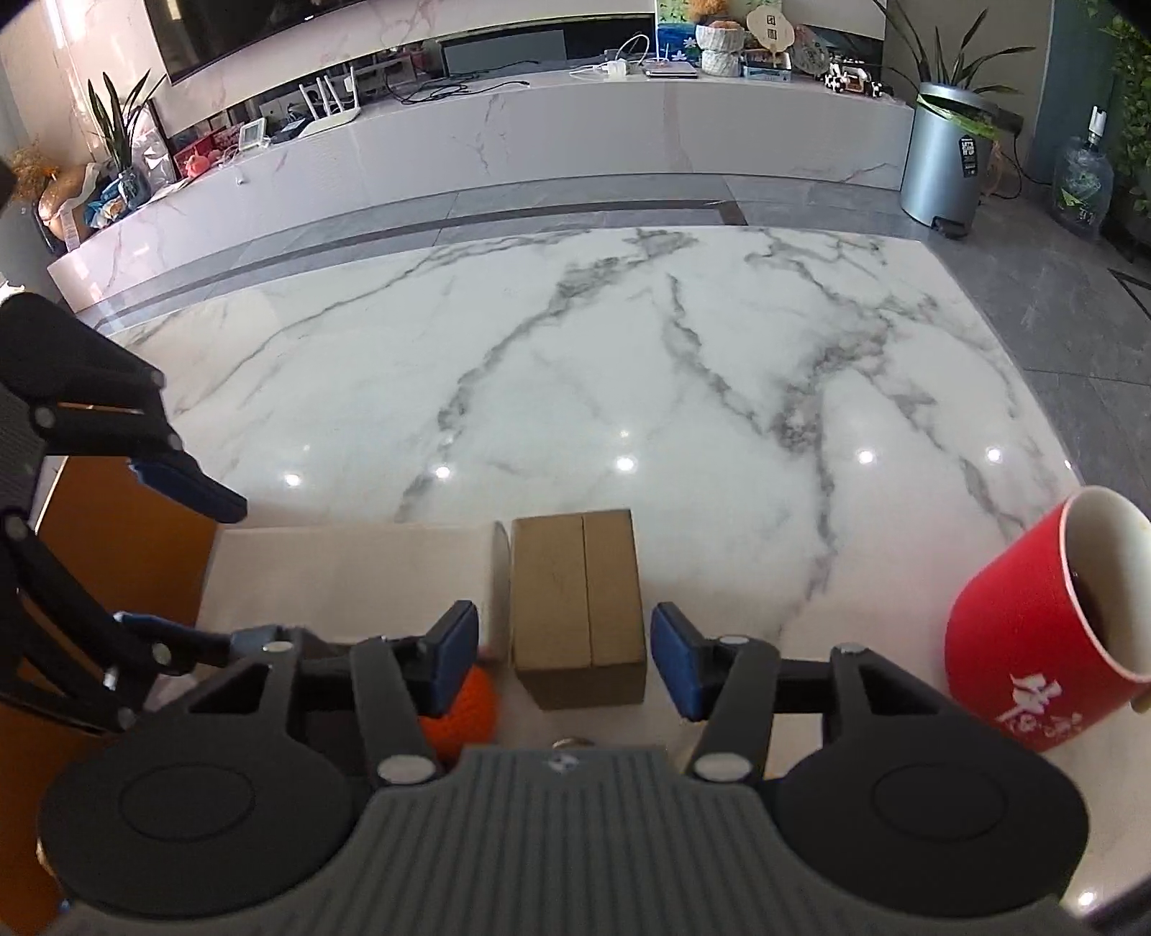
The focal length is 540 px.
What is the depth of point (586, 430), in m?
0.29
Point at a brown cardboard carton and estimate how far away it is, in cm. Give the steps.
Pixel: (577, 612)
Edge pixels: (510, 615), (641, 606)
Apparent span = sqrt((641 - 510)^2 + (615 - 606)^2) = 131 px
Actual span: about 4.2 cm
Depth = focal length * actual span / apparent span = 540 * 4.2 / 131 = 17.3 cm
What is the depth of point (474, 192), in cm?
141.3
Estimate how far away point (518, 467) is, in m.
0.28
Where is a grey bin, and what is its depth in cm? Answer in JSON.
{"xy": [944, 177], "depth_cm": 101.2}
